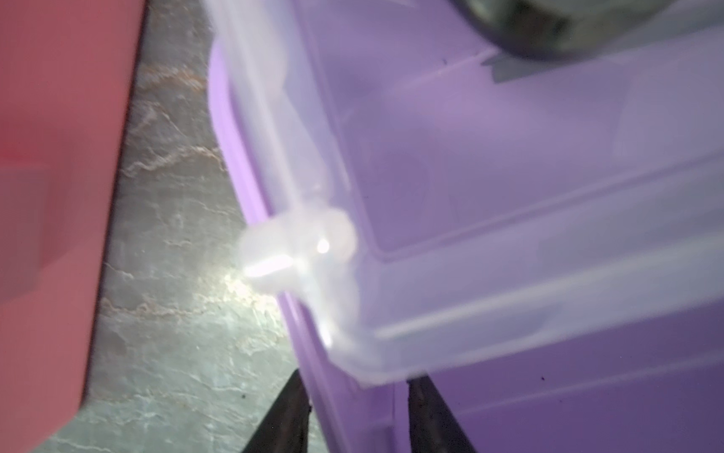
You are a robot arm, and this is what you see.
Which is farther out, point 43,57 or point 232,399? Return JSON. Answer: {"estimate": "point 232,399"}
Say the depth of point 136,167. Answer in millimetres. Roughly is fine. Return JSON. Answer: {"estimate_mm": 138}
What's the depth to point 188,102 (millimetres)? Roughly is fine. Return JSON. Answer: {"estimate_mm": 131}
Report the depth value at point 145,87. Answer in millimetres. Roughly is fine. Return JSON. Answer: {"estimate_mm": 133}
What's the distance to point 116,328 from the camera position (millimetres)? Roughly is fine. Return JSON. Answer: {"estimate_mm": 151}
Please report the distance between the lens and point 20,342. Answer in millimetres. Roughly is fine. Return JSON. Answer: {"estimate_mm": 113}
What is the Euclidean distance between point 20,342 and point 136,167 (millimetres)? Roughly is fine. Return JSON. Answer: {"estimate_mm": 82}
